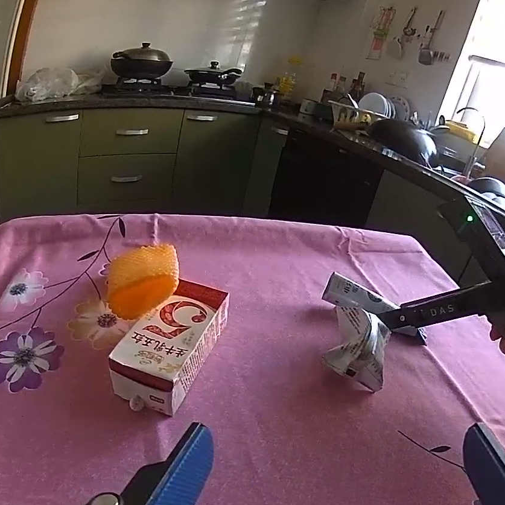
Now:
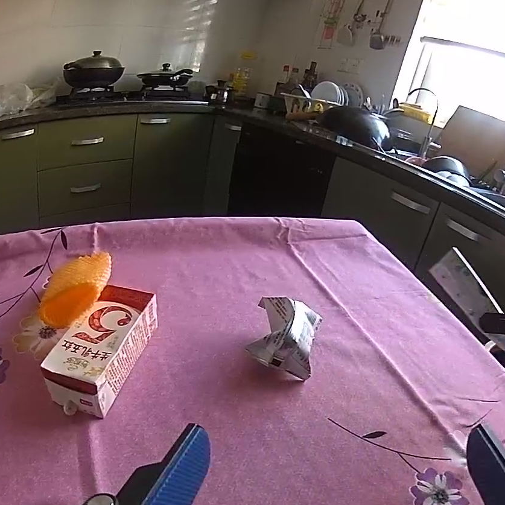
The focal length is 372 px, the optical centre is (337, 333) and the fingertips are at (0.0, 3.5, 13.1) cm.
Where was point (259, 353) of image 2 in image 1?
[334, 362]
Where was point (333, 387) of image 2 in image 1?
[402, 400]
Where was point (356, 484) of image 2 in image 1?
[425, 495]
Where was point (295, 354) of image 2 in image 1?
[370, 366]
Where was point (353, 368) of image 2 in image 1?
[418, 383]
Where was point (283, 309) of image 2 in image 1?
[356, 320]
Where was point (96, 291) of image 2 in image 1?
[173, 284]
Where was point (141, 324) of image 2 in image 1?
[214, 322]
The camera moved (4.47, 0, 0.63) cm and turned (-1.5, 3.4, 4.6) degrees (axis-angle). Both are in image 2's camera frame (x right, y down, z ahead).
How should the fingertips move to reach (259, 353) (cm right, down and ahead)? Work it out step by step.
Match in image 1: (334, 362)
Lens distortion: small
Without the rotation = (334, 362) rotated by (1.5, -3.4, -4.6) degrees = (314, 353)
Parallax in x = 314 - 259 = 55 px
Pixels from centre = 314 - 337 = -23 px
Depth = (focal length * move right - pixels from centre * move ahead) / parallax = (372 * 4.47 - (-23) * 0.63) / 55 = (1662.84 - (-14.49)) / 55 = 1677.33 / 55 = 30.5 cm
Right of the camera = (x - centre x) * depth / focal length = (259 - 337) * 30.5 / 372 = -6.4 cm
Down from the camera = (y - centre y) * depth / focal length = (353 - 333) * 30.5 / 372 = 1.6 cm
Offset = (right, down, depth) - fingertips = (-6.4, 1.6, 30.5) - (0.0, 3.5, 13.1) = (-6.4, -1.9, 17.4) cm
Is that point where the fingertips would close? no
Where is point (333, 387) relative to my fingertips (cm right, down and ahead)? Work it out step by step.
Match in image 1: (402, 400)
Lens distortion: small
Without the rotation = (402, 400) rotated by (1.5, -3.4, -4.6) degrees = (384, 385)
Parallax in x = 384 - 333 = 51 px
Pixels from centre = 384 - 337 = 47 px
Depth = (focal length * move right - pixels from centre * move ahead) / parallax = (372 * 4.47 - 47 * 0.63) / 51 = (1662.84 - 29.61) / 51 = 1633.23 / 51 = 32.0 cm
Right of the camera = (x - centre x) * depth / focal length = (333 - 337) * 32.0 / 372 = -0.3 cm
Down from the camera = (y - centre y) * depth / focal length = (387 - 333) * 32.0 / 372 = 4.6 cm
Offset = (right, down, depth) - fingertips = (-0.3, 4.6, 32.0) - (0.0, 3.5, 13.1) = (-0.3, 1.1, 18.9) cm
Is that point where the fingertips would close? no
